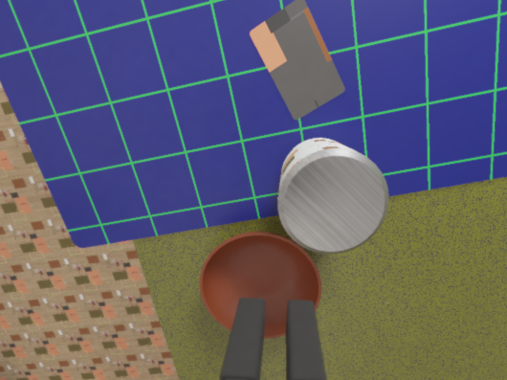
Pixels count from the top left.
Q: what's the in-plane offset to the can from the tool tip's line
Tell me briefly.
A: Shift it 0.034 m to the right and 0.022 m up.
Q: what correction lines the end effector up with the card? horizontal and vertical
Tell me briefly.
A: Adjust 0.015 m to the right and 0.123 m up.
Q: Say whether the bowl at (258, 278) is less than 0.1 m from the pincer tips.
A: No.
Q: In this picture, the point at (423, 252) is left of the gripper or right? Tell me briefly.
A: Right, as far as I can tell.
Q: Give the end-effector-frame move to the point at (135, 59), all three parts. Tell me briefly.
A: 0.136 m to the left, 0.124 m up and 0.206 m forward.
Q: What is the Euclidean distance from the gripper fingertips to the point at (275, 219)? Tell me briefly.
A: Estimated at 0.210 m.
